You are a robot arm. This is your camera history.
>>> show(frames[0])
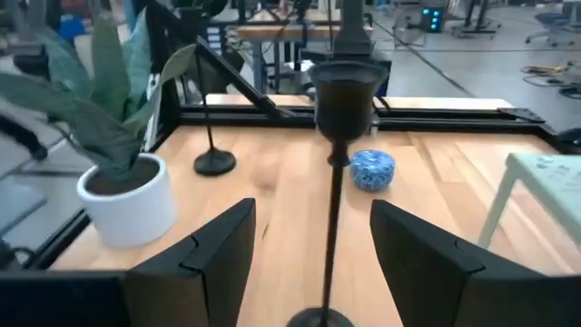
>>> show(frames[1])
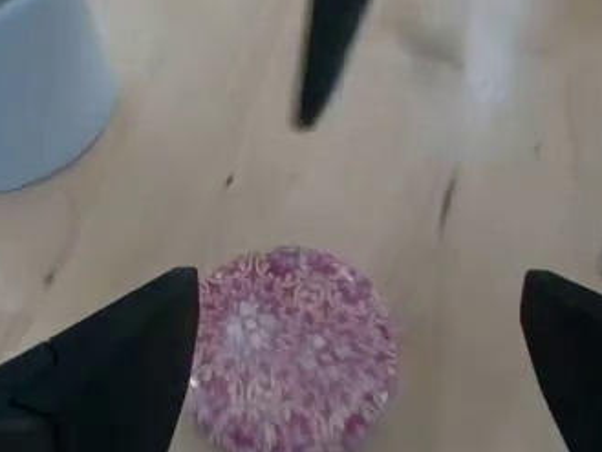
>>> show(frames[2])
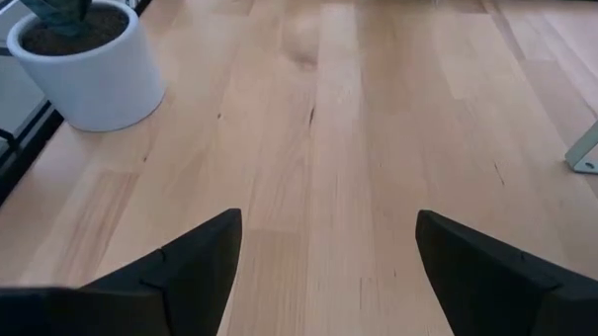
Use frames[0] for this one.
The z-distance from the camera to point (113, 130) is 277 mm.
